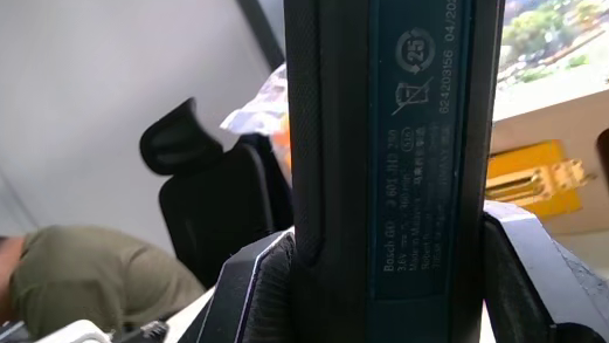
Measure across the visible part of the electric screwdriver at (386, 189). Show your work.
True span ≈ 3.1 cm
Opposite edges: (293, 189), (483, 189)
Span in the image = 483 - 293 = 190 px
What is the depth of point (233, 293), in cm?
7.1
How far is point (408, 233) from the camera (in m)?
0.072
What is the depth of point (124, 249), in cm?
96.5
